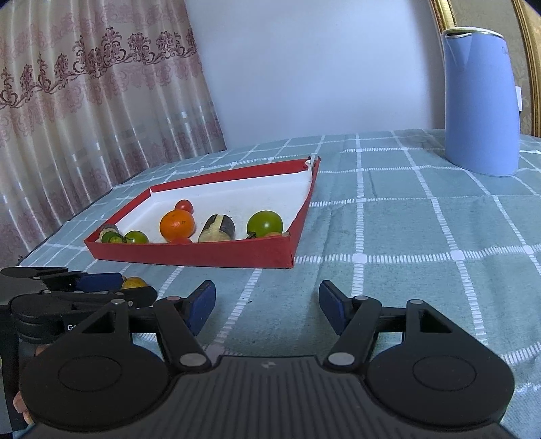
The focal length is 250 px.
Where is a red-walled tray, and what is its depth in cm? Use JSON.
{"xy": [290, 180], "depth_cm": 37.0}
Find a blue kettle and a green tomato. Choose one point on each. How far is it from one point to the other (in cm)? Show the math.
Blue kettle: at (479, 150), depth ~ 26.7 cm
Green tomato: at (263, 223), depth ~ 24.0 cm
Offset in the image plane ~ 34.0 cm
Depth offset = 26.7 - 24.0 = 2.7 cm
Total distance = sqrt(offset in the image plane**2 + depth offset**2) = sqrt(34.0**2 + 2.7**2) = 34.1 cm
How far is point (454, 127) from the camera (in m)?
0.30
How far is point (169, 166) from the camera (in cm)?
77.1
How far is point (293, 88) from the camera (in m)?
1.04
